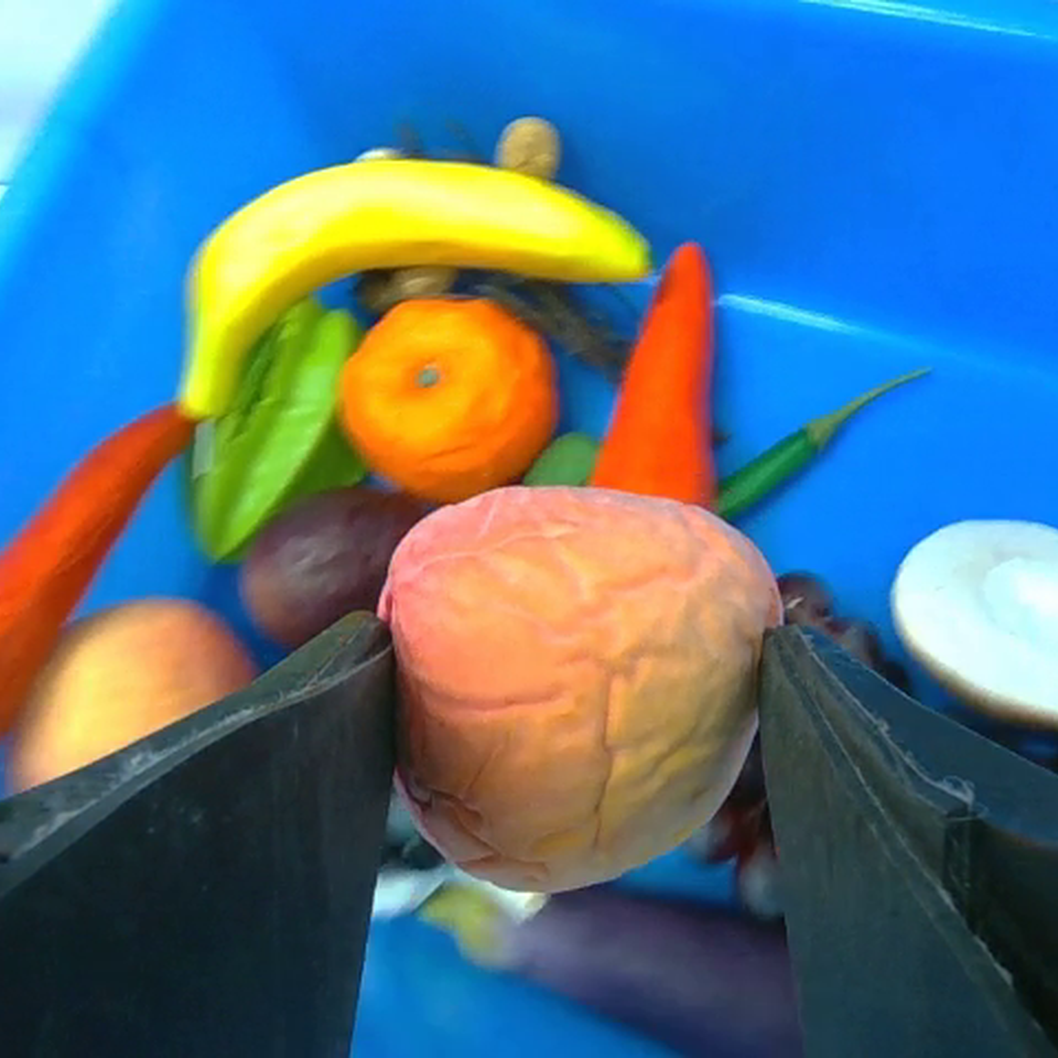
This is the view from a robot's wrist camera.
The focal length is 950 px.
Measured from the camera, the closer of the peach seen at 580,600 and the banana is the peach.
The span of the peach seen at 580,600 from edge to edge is 49 millimetres.
